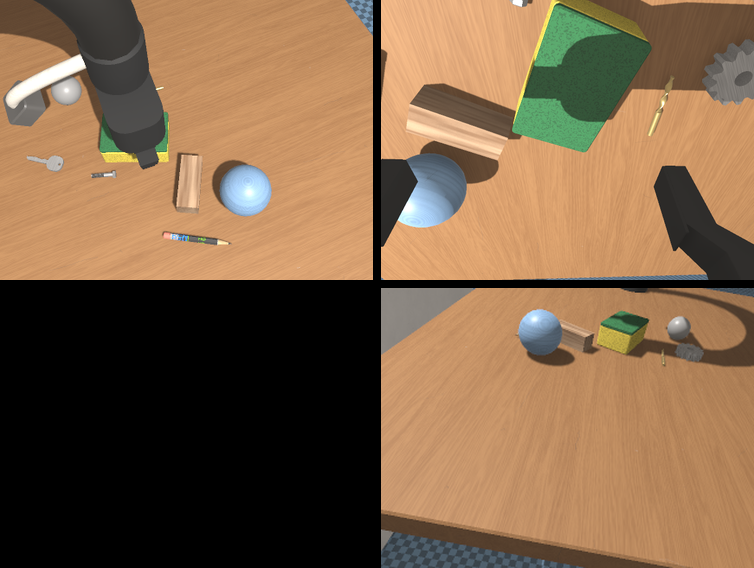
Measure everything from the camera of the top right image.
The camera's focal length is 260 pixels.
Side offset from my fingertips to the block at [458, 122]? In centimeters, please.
6.7 cm to the left
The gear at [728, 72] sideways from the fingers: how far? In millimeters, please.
127 mm to the right
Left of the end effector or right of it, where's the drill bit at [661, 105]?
right
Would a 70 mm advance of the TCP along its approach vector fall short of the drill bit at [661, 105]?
yes
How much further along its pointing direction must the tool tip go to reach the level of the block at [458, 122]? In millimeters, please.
76 mm
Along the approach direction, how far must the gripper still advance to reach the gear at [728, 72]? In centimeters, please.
9.2 cm
